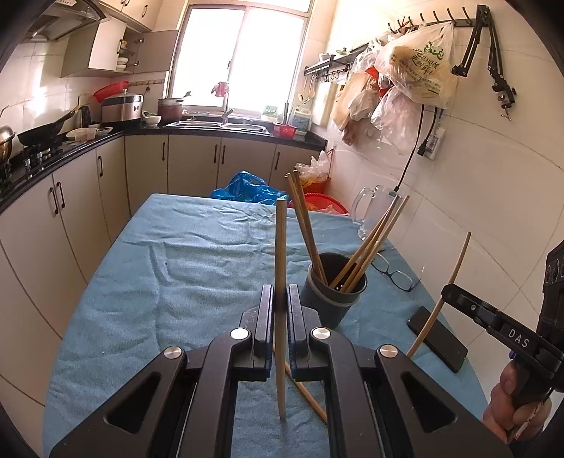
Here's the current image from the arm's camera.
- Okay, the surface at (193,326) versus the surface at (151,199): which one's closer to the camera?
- The surface at (193,326)
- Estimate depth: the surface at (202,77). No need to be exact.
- 147 cm
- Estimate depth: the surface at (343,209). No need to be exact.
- 101 cm
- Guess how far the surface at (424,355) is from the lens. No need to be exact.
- 28 cm
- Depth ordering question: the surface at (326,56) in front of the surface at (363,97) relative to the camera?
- No
